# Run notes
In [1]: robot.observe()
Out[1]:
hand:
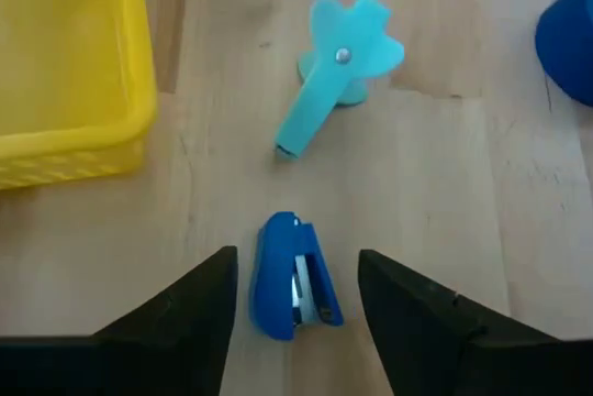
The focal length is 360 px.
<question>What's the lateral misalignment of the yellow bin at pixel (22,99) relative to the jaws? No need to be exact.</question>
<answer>Left 98 mm.</answer>
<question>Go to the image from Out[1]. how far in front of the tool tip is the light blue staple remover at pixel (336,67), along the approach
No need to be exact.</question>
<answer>23 mm.</answer>
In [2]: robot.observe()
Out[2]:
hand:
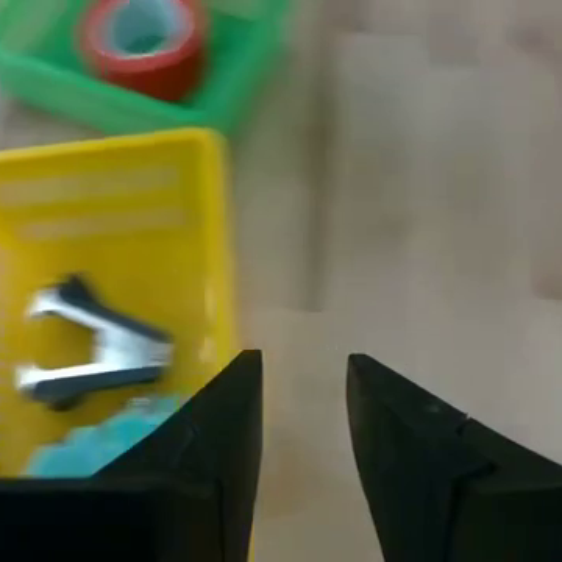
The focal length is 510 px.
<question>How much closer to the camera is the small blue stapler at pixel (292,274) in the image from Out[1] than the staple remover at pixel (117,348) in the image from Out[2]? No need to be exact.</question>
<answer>85 mm.</answer>
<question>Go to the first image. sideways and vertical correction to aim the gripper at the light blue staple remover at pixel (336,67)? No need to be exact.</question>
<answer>Right 12 mm, then up 57 mm.</answer>
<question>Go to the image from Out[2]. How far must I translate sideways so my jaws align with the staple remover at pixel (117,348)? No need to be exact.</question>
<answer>Left 65 mm.</answer>
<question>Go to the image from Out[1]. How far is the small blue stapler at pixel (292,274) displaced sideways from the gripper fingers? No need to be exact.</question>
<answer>Left 2 mm.</answer>
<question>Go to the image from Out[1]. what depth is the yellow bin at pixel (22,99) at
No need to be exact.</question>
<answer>127 mm.</answer>
